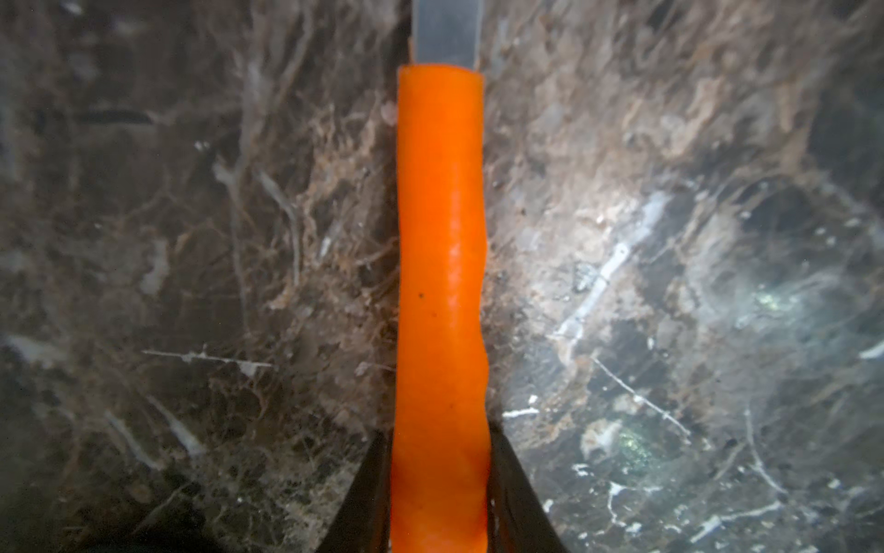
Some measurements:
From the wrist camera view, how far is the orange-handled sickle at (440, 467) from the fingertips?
23 mm
